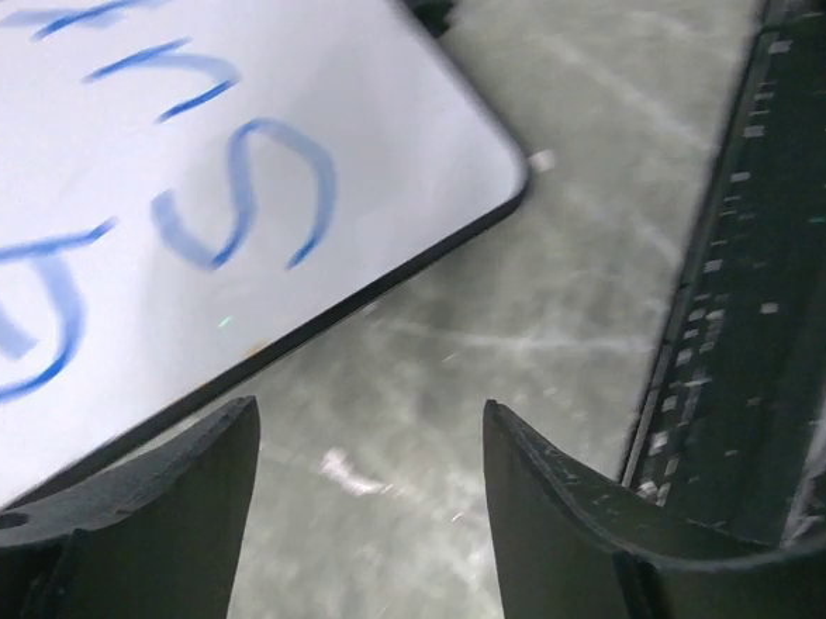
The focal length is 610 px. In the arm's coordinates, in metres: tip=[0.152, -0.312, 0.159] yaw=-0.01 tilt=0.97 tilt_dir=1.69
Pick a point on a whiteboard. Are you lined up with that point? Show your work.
Whiteboard: at (117, 179)
Where the gripper would land if it went straight down: (439, 398)
Gap right in the image ≈ -0.099 m
Gap up in the image ≈ 0.076 m
Image right, in the arm's axes = (cos(yaw), sin(yaw)) = (cos(-0.01), sin(-0.01)) = (1.000, -0.010)
Image up, in the arm's axes = (-sin(yaw), cos(yaw)) = (0.010, 1.000)
Move = gap right × image right + gap up × image up = -0.099 × (1.000, -0.010) + 0.076 × (0.010, 1.000) = (-0.098, 0.077) m
New position = tip + move = (0.152, -0.312) + (-0.098, 0.077) = (0.054, -0.235) m
Length of the move = √((-0.098)² + 0.077²) = 0.125 m
Lined up (within 0.02 m)? 0.125 ≥ 0.02, so no
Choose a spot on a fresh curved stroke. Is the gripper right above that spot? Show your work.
Fresh curved stroke: at (208, 259)
Where the gripper would land if it went straight down: (439, 398)
Gap right in the image ≈ -0.067 m
Gap up in the image ≈ 0.049 m
Image right, in the arm's axes = (cos(yaw), sin(yaw)) = (cos(-0.01), sin(-0.01)) = (1.000, -0.010)
Image up, in the arm's axes = (-sin(yaw), cos(yaw)) = (0.010, 1.000)
Move = gap right × image right + gap up × image up = -0.067 × (1.000, -0.010) + 0.049 × (0.010, 1.000) = (-0.067, 0.050) m
New position = tip + move = (0.152, -0.312) + (-0.067, 0.050) = (0.085, -0.262) m
Length of the move = √((-0.067)² + 0.050²) = 0.084 m
Lined up (within 0.02 m)? 0.084 ≥ 0.02, so no
